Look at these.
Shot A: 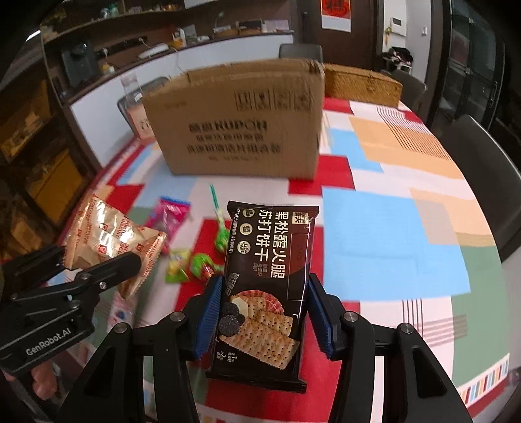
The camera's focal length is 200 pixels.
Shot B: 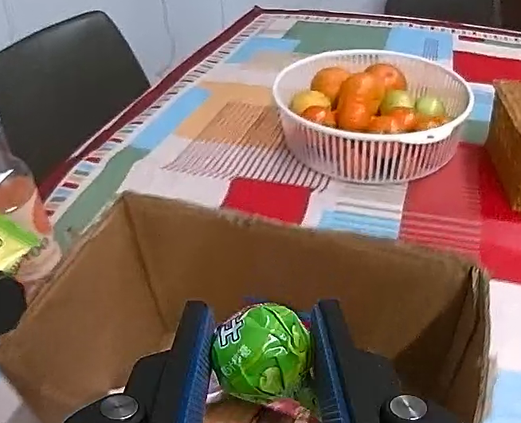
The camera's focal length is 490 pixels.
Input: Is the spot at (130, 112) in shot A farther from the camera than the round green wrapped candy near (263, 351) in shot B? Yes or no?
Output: yes
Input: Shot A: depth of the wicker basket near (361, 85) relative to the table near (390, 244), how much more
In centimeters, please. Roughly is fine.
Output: ~23 centimeters
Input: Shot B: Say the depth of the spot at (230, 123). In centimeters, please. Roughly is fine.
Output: ~70 centimeters
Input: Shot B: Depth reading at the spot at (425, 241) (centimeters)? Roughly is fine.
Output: ~48 centimeters
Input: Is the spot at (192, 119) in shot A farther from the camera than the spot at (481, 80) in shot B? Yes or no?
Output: no
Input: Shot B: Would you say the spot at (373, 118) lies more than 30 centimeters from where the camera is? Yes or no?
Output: yes
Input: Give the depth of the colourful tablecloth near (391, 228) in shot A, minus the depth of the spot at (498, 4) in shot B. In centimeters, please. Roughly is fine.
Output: -120 centimeters
